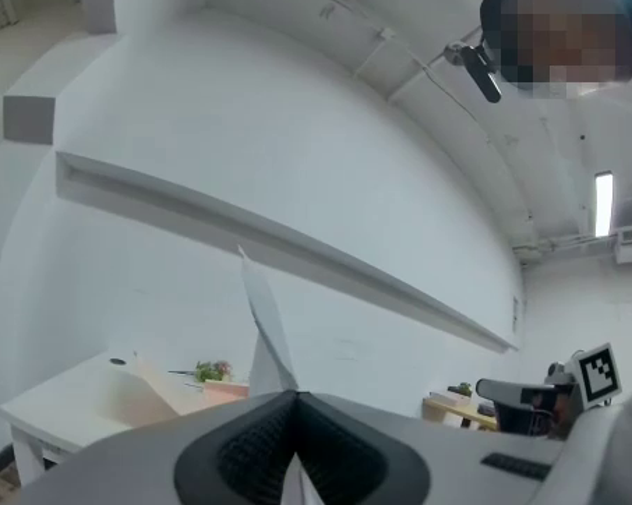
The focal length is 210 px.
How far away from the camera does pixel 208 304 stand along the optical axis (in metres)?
0.819

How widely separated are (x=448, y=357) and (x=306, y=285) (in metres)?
1.599

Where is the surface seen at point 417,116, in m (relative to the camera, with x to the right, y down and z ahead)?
(0.975, -1.320, 1.838)

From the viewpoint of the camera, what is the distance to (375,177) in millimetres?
1318

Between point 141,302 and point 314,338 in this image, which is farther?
point 314,338

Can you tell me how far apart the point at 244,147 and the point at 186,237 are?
49.1 centimetres

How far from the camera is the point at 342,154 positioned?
1.219 meters

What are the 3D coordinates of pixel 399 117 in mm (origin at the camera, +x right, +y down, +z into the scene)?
(747, -1207, 1740)

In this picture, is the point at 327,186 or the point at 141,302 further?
the point at 327,186

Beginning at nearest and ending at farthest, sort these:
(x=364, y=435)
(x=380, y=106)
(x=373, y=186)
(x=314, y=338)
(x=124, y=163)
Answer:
1. (x=364, y=435)
2. (x=124, y=163)
3. (x=314, y=338)
4. (x=373, y=186)
5. (x=380, y=106)

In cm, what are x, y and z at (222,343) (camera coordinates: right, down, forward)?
(-40.7, 39.2, 80.3)

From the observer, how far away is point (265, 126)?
3.290 ft

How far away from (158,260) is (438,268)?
173.4 cm

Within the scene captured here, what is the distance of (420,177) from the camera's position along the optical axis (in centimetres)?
162.9

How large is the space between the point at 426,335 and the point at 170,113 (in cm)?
212.7

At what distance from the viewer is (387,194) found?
4.379 feet

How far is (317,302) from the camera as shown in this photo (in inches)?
42.84

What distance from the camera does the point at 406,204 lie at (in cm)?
142.6

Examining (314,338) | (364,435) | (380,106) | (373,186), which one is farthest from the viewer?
(380,106)

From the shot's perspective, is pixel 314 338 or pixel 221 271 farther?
pixel 314 338

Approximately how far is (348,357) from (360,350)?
0.100 meters

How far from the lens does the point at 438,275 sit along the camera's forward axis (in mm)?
1461

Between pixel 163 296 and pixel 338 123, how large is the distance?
1371 mm
